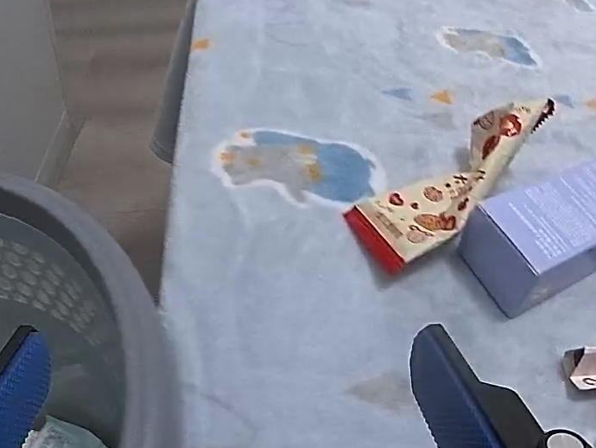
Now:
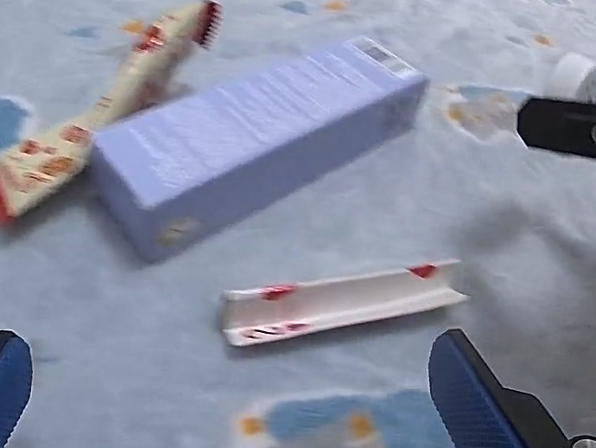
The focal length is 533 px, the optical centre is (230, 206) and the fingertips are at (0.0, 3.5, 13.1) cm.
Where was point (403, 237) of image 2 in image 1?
out of view
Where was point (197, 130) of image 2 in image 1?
[554, 212]
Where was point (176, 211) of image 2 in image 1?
[546, 278]
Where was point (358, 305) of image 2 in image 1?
out of view
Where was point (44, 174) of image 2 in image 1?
[423, 228]
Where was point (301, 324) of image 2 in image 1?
out of view
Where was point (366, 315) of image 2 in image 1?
out of view
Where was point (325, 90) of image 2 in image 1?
out of view
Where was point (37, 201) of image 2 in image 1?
[423, 252]
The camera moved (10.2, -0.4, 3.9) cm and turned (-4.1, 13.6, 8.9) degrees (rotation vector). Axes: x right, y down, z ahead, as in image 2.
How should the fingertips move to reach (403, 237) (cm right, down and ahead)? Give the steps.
Same point in image 1: out of view, so can't triangulate
Estimated depth ~ 20.6 cm
Right of the camera ~ 6.9 cm
Down from the camera ~ 1.2 cm
From the fingertips = (right, down, depth) - fingertips = (6.9, 1.2, 20.6) - (0.0, 3.5, 13.1) = (6.9, -2.3, 7.5) cm
If I closed now, would that point be between the fingertips? no
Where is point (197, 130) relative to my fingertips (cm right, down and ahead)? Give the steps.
Same point in image 1: (554, 212)
Lens distortion: too large to triangulate
Estimated depth ~ 19.4 cm
Right of the camera = (x - centre x) * depth / focal length = (197 - 230) * 19.4 / 533 = -1.2 cm
Down from the camera = (y - centre y) * depth / focal length = (130 - 206) * 19.4 / 533 = -2.8 cm
From the fingertips = (right, down, depth) - fingertips = (-1.2, -2.8, 19.4) - (0.0, 3.5, 13.1) = (-1.2, -6.3, 6.3) cm
If I closed now, would that point be between the fingertips? no
